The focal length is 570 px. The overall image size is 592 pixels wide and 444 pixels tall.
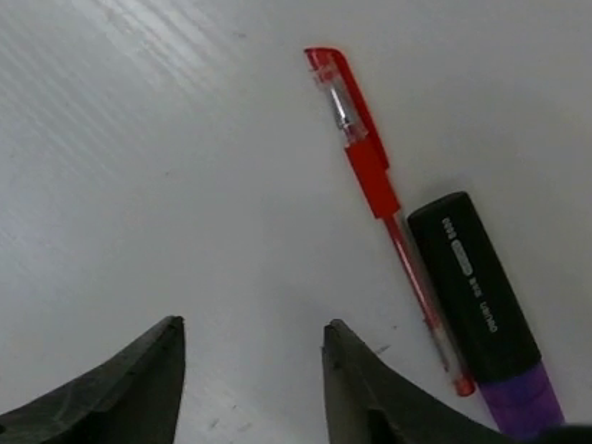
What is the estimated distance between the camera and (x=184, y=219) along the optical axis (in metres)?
0.218

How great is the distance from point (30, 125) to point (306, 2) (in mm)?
111

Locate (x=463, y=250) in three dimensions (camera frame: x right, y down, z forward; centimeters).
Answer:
(6.1, 1.1, 20.7)

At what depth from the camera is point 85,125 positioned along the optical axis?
8.25 inches

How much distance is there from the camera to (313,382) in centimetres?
23.4

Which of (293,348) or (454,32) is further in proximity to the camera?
(293,348)

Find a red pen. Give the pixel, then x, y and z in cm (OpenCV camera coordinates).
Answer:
(385, 190), at (3.3, -1.1, 21.0)

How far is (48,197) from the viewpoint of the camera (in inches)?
8.49

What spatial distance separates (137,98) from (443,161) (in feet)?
0.378

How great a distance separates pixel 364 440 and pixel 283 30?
15.5cm

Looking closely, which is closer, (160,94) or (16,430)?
(16,430)

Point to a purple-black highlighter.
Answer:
(484, 305)

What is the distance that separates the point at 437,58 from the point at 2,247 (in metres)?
0.181

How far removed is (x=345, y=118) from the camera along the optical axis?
0.680ft

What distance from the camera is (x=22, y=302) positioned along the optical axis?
22.6 centimetres

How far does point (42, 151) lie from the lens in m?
0.212

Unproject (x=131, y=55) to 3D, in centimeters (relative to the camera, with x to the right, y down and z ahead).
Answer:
(-5.9, -6.0, 20.4)

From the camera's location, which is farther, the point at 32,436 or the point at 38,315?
the point at 38,315

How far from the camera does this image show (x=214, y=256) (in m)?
0.221
